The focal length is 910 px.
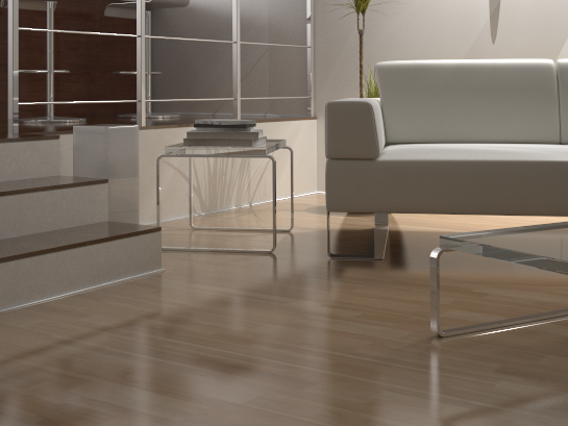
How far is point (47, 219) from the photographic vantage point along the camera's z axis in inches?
120

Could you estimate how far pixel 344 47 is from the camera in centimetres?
528

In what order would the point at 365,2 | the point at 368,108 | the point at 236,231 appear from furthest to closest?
the point at 365,2
the point at 236,231
the point at 368,108

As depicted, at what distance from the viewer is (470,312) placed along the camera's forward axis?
104 inches

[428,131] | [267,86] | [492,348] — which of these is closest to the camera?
[492,348]

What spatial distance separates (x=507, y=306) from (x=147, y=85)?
10.7 feet

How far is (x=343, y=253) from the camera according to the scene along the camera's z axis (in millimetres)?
3521

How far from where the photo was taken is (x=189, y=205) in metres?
4.48

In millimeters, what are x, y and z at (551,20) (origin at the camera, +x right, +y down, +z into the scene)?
(1361, -977, 4620)

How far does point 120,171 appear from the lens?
3.59 m

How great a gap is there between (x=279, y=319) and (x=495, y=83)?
1.69 meters

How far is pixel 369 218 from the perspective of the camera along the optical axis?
14.6 ft

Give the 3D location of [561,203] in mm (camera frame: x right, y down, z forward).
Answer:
(926, -38, 3143)

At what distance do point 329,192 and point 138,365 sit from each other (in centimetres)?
129

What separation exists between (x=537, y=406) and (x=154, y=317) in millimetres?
1081

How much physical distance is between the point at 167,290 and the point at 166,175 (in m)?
1.49

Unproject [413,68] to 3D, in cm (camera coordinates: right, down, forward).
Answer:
(54, -60, 381)

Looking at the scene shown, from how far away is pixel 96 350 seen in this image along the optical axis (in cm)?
224

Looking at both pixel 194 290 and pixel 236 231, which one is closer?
pixel 194 290

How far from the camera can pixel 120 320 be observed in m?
2.52

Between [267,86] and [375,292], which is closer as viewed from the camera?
[375,292]

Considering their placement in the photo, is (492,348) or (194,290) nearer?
(492,348)

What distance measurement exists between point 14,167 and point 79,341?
44.0 inches
